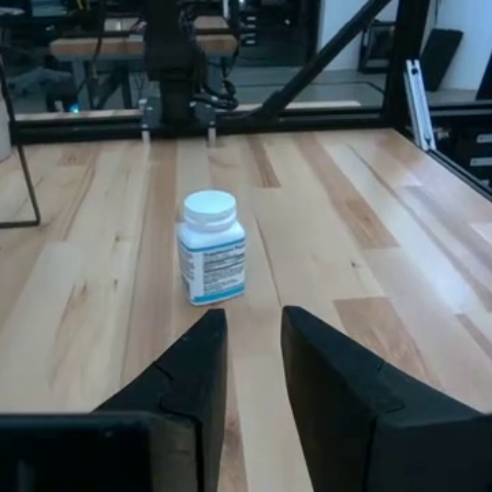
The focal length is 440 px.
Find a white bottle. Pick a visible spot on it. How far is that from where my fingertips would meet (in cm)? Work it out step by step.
Where the fingertips would meet: at (252, 328), depth ≈ 11.0 cm
White bottle: at (212, 237), depth ≈ 33.2 cm
Ahead = object depth - fingertip depth = 33.2 - 11.0 = 22.2 cm
Right of the fingertips ≈ -1.0 cm
Down from the fingertips ≈ -2.9 cm
Straight-line distance = √(ahead² + right² + down²) = √(22.2² + (-1.0)² + (-2.9)²) = 22.4 cm
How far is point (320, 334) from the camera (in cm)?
8.8
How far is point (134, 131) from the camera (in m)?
0.734
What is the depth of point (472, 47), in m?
2.984
